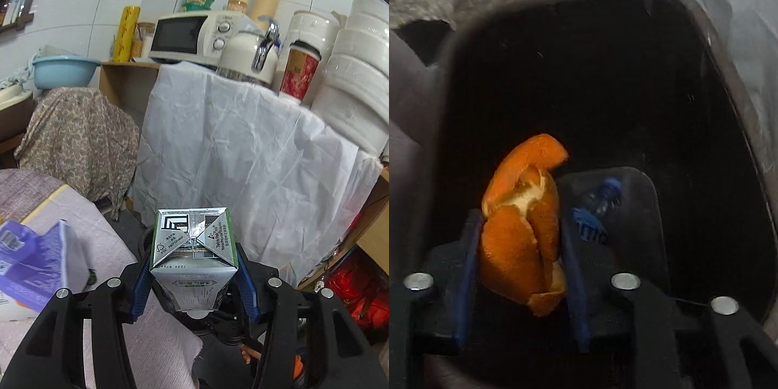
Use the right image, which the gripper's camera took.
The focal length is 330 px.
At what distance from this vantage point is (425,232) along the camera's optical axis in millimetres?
176

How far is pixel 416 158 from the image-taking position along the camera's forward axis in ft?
0.68

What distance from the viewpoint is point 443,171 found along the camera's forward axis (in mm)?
204

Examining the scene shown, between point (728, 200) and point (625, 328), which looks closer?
point (625, 328)

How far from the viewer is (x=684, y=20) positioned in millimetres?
223

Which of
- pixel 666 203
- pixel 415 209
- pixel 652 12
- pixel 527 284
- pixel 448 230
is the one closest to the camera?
pixel 527 284

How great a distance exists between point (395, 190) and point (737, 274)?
0.739 ft

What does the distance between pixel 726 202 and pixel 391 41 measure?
0.32 meters

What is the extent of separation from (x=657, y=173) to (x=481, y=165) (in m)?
0.27

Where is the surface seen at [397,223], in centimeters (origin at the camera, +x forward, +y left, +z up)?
(18.2, 11.2, -2.1)

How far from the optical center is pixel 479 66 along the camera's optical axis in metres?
0.26

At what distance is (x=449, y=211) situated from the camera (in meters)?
0.21

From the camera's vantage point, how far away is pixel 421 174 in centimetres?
18.8

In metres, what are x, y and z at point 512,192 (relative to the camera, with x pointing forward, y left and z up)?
(0.124, 0.027, 0.000)

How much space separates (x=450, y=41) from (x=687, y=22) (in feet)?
0.62

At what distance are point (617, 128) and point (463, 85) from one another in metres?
0.21

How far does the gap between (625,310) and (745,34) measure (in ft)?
0.81

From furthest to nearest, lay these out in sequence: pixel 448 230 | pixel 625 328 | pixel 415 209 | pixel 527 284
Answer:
1. pixel 448 230
2. pixel 415 209
3. pixel 527 284
4. pixel 625 328

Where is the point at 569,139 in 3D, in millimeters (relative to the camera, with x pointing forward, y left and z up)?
(418, 18, 69)

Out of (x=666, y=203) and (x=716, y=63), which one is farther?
(x=666, y=203)

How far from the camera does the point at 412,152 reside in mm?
204

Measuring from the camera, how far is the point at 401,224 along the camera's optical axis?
0.18 meters

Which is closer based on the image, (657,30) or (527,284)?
(527,284)
